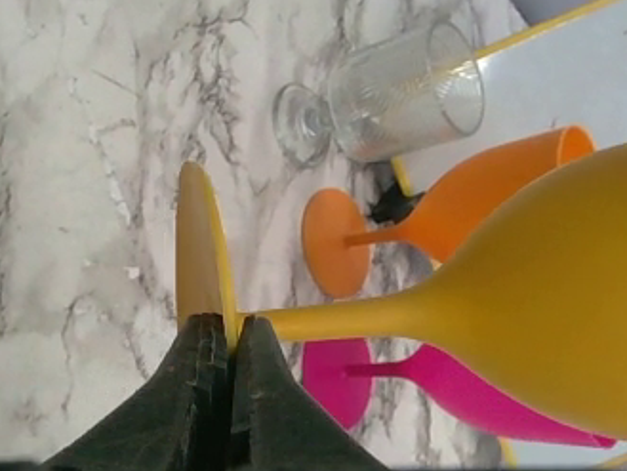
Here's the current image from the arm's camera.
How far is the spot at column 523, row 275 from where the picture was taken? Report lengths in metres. Somewhere near 0.169m.
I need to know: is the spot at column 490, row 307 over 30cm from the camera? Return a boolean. False
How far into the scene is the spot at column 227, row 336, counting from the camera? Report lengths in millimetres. Around 129mm.
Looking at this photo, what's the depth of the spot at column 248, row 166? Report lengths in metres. The depth is 0.450m.
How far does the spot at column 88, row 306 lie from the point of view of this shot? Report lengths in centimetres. Its depth is about 34.4cm.
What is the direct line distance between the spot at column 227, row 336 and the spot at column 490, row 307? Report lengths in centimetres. They're about 6.8cm apart.
